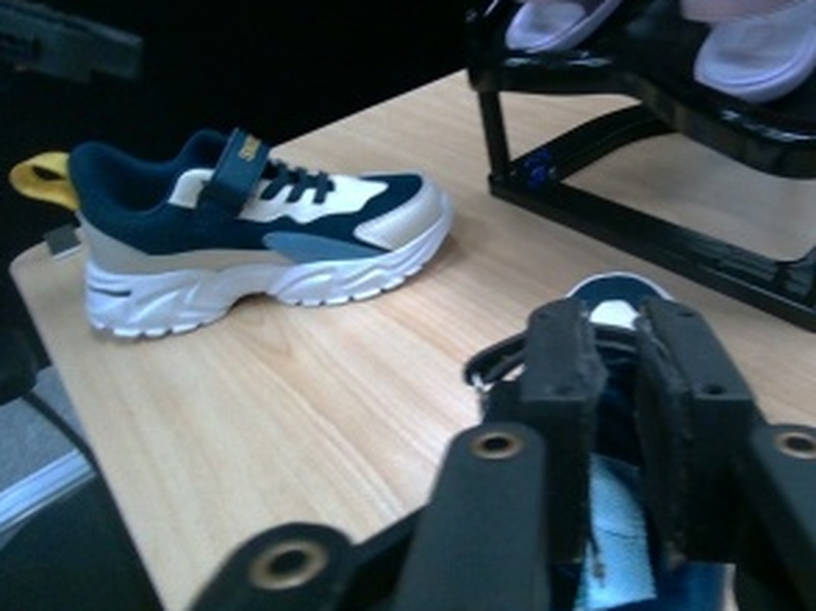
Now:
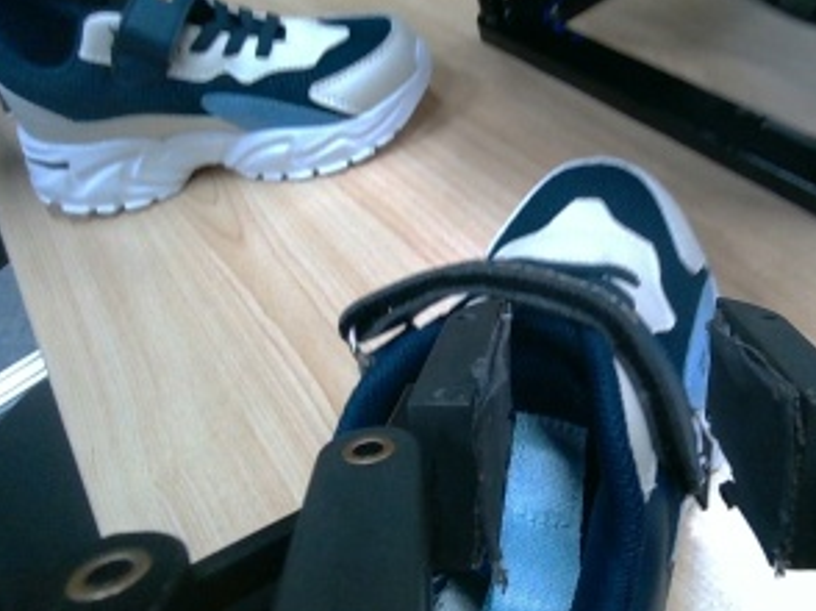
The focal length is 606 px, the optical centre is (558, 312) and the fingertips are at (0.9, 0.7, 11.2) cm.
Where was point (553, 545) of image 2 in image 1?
[629, 551]
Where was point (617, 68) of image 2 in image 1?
[610, 212]
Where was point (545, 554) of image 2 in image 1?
[623, 557]
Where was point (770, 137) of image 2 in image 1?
[740, 262]
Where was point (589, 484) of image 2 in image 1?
[646, 508]
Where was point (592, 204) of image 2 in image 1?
[618, 304]
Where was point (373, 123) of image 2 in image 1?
[405, 257]
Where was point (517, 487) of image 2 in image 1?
[594, 507]
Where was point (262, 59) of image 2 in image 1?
[317, 205]
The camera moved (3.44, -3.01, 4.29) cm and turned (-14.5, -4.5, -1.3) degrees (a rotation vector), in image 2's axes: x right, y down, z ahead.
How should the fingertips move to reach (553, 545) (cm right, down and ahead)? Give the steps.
Match in image 1: (629, 551)
Lens distortion: small
Without the rotation = (629, 551) rotated by (14.5, 4.5, 1.3) degrees = (668, 390)
Parallax in y = 390 - 545 = -155 px
Pixels from centre = 390 - 312 = 78 px
Depth = (focal length · move down - pixels from centre · move ahead) / parallax = (606 · (-3.01) - 78 · 4.29) / (-155) = (-1824.06 - 334.62) / (-155) = -2158.68 / (-155) = 13.9 cm
Right of the camera = (x - centre x) · depth / focal length = (553 - 558) · 13.9 / 606 = -0.1 cm
Down from the camera = (y - centre y) · depth / focal length = (545 - 312) · 13.9 / 606 = 5.3 cm
Offset = (right, down, depth) - fingertips = (-0.1, 5.3, 13.9) - (0.9, 0.7, 11.2) = (-1.0, 4.6, 2.7) cm
Between the fingers? no
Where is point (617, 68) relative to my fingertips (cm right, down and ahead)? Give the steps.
Match in image 1: (610, 212)
Lens distortion: small
Without the rotation = (610, 212) rotated by (14.5, 4.5, 1.3) degrees = (669, 44)
Parallax in x = 669 - 617 = 52 px
Pixels from centre = 669 - 558 = 111 px
Depth = (focal length · move right - pixels from centre · move ahead) / parallax = (606 · 3.44 - 111 · 4.29) / 52 = (2084.64 - 476.19) / 52 = 1608.45 / 52 = 30.9 cm
Right of the camera = (x - centre x) · depth / focal length = (617 - 558) · 30.9 / 606 = 3.0 cm
Down from the camera = (y - centre y) · depth / focal length = (68 - 312) · 30.9 / 606 = -12.4 cm
Offset = (right, down, depth) - fingertips = (3.0, -12.4, 30.9) - (0.9, 0.7, 11.2) = (2.1, -13.1, 19.7) cm
Between the fingers? no
